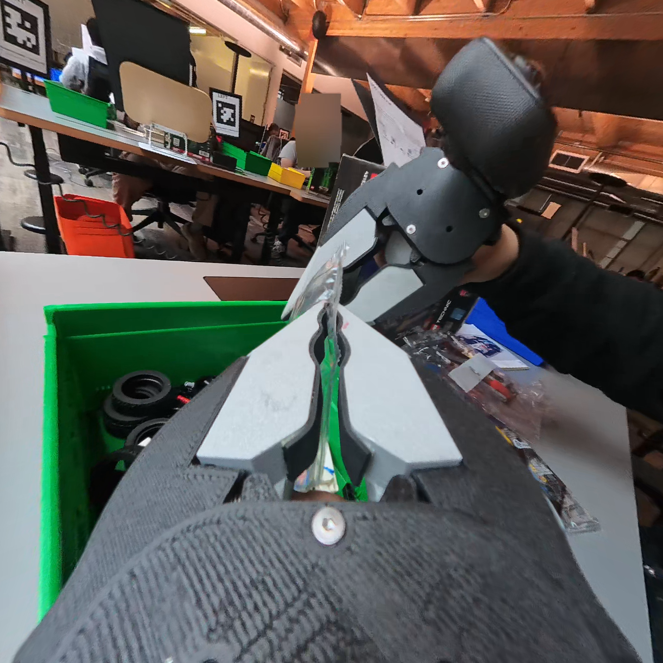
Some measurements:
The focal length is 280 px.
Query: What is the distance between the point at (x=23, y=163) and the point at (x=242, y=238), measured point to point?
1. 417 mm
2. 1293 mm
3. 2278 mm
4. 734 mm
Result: 3
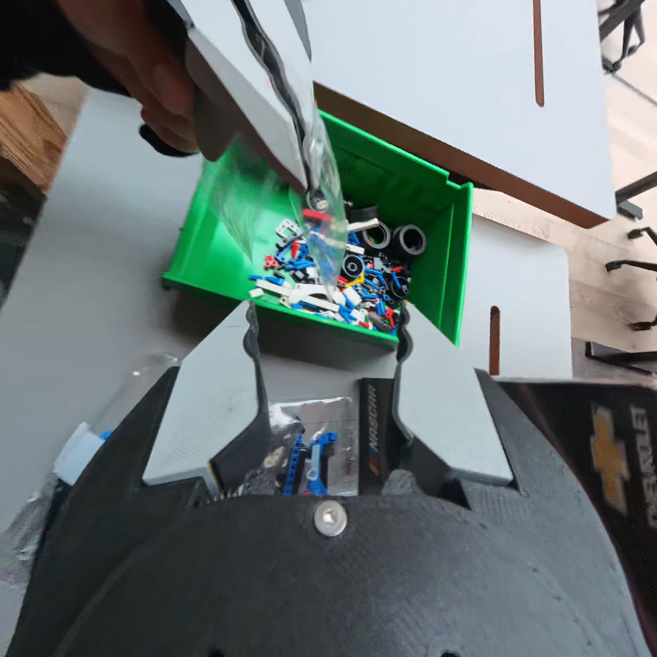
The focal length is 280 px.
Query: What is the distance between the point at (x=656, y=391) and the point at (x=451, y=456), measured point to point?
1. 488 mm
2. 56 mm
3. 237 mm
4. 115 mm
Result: 4
